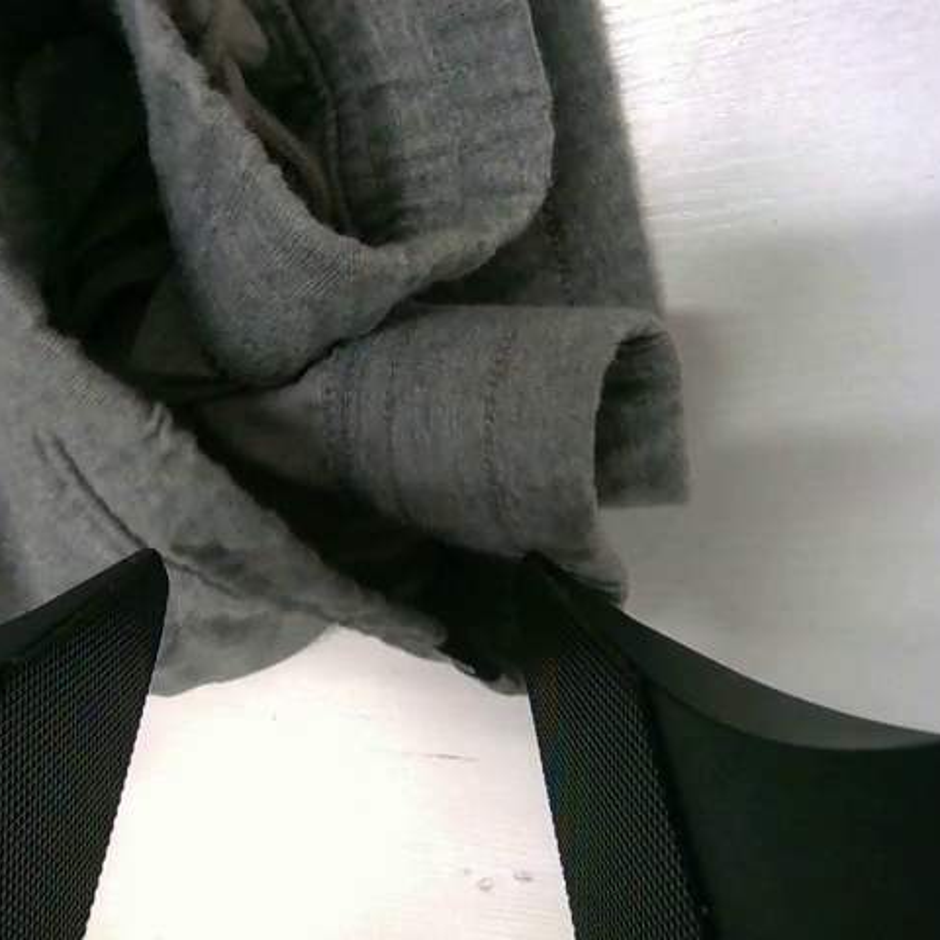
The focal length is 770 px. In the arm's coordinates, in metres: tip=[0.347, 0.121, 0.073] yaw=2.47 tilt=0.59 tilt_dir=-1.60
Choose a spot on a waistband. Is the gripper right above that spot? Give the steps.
Waistband: at (490, 422)
Where the gripper would land: (368, 534)
Error right in the picture: about 0.027 m
Error up in the picture: about 0.033 m
Picture right, in the arm's axes = (cos(yaw), sin(yaw)) = (cos(2.47), sin(2.47)) = (-0.783, 0.622)
Picture up, in the arm's axes = (-sin(yaw), cos(yaw)) = (-0.622, -0.783)
Move = error right * picture right + error up * picture up = 0.027 * (-0.783, 0.622) + 0.033 * (-0.622, -0.783) = (-0.042, -0.009) m
Goal = tip + move = (0.347, 0.121) + (-0.042, -0.009) = (0.305, 0.112) m
Length of the move = sqrt((-0.042)^2 + (-0.009)^2) = 0.043 m
Lined up (within 0.02 m)? 0.043 >= 0.02, so no
